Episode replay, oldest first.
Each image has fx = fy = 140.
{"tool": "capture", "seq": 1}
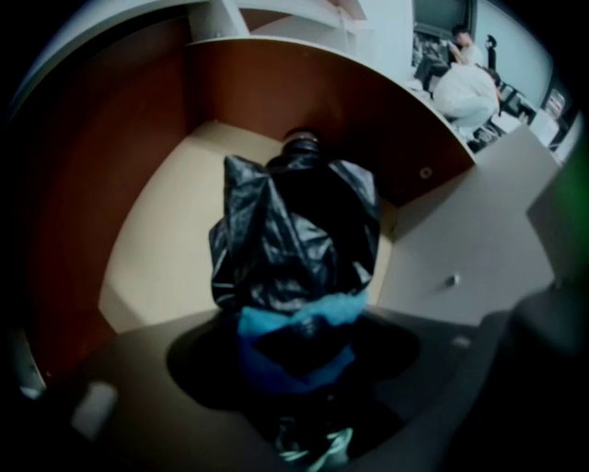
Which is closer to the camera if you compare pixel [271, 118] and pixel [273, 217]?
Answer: Comparing how far pixel [271, 118] and pixel [273, 217] are from the camera, the nearer is pixel [273, 217].
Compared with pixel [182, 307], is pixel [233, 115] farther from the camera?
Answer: Yep
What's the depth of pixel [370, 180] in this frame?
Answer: Measured from the camera, pixel [370, 180] is 9.4cm away.
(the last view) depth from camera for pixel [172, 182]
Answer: Along the camera's viewing axis, pixel [172, 182] is 10.6cm out.
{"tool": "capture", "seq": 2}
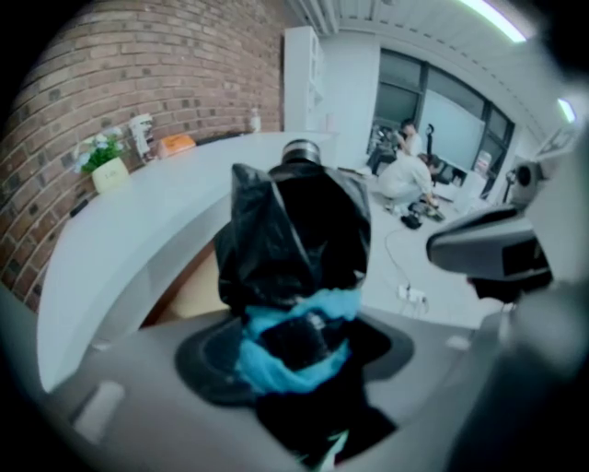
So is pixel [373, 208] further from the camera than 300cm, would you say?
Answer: Nope
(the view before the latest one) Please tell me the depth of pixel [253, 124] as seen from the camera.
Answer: Pixel [253, 124] has a depth from the camera of 12.3cm.
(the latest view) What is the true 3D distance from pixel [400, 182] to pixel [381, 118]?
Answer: The direct distance between pixel [400, 182] and pixel [381, 118] works out to 170.0cm.
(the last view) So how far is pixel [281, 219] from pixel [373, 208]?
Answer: Straight-line distance, pixel [281, 219] to pixel [373, 208]: 172.8cm.
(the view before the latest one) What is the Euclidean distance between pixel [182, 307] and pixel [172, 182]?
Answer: The segment joining pixel [182, 307] and pixel [172, 182] has a length of 11.6cm.
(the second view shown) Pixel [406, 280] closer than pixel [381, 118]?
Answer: Yep
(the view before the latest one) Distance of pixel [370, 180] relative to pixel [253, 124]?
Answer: Pixel [253, 124] and pixel [370, 180] sit about 13.3cm from each other.
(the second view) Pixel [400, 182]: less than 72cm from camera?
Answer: Nope
